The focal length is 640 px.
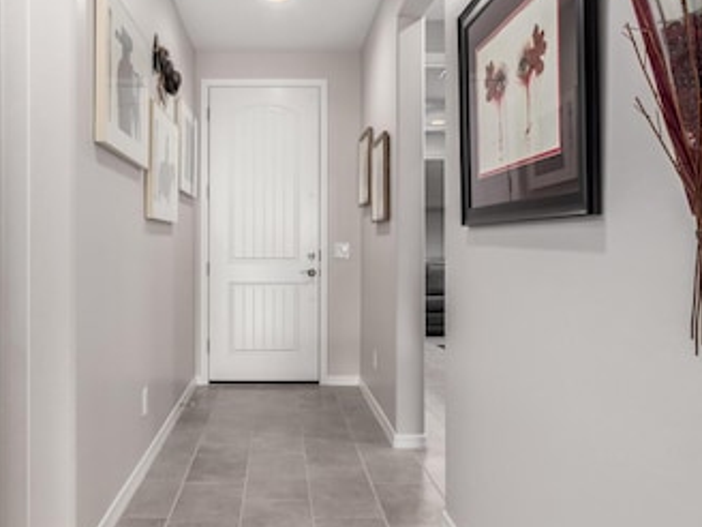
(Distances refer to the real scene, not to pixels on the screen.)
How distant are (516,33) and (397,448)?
2.38m

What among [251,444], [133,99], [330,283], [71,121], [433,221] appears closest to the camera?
[71,121]

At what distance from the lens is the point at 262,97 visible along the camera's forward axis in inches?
195

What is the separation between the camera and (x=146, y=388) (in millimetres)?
3041

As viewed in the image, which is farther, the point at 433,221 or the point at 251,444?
the point at 433,221

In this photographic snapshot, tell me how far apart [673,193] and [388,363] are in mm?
2738

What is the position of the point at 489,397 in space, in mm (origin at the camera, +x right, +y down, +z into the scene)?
(399, 397, 1989)

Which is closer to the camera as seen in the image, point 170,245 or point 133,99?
point 133,99

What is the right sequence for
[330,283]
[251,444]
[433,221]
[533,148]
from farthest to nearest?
[433,221] > [330,283] > [251,444] > [533,148]

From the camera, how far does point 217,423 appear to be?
3.86m

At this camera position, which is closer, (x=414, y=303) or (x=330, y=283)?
(x=414, y=303)

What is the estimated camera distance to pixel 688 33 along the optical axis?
95cm

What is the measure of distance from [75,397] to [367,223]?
2926mm

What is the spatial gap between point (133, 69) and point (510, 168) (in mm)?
1684

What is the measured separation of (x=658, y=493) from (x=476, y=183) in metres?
1.10

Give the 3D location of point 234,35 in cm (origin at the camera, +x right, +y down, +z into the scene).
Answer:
(-85, -164, 450)

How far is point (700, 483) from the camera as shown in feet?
3.47

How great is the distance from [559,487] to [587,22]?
1.00 metres

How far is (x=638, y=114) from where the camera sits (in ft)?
4.01

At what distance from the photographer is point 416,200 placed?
350 centimetres

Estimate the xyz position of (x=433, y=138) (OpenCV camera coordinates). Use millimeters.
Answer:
(928, -1480, 7727)

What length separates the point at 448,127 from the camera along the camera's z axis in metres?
2.43

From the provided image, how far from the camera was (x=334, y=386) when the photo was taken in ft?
16.4
